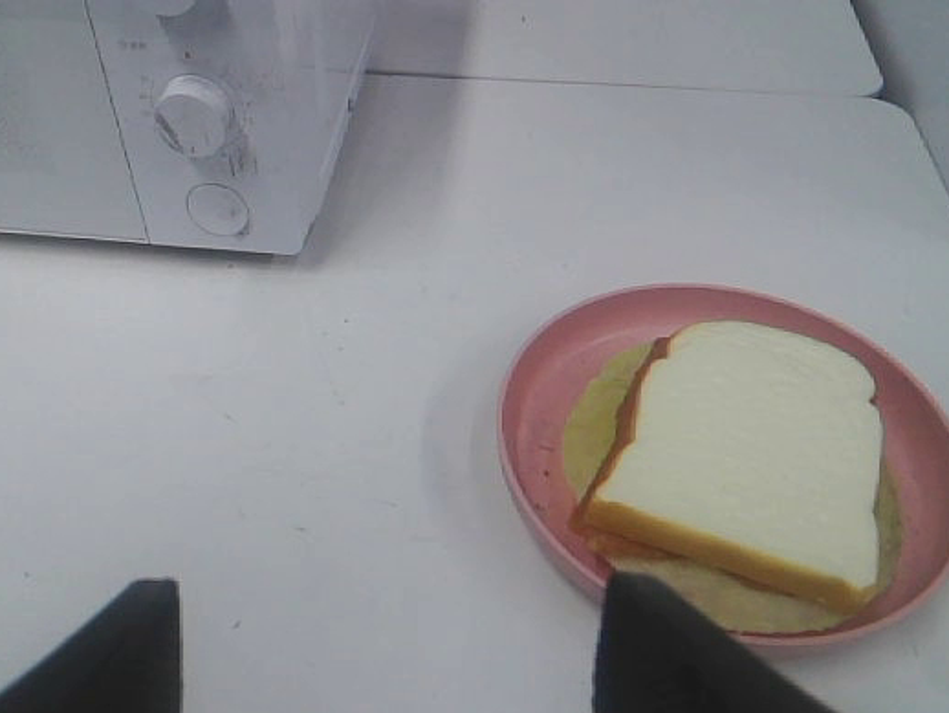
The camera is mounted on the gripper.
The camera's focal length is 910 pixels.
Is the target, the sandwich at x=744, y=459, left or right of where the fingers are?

Right.

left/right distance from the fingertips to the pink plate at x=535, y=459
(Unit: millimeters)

Best guess: 80 mm to the right.

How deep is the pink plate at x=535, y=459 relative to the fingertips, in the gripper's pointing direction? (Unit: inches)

12.2 in more.

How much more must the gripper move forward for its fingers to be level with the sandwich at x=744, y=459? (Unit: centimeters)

Looks like 25.2 cm.

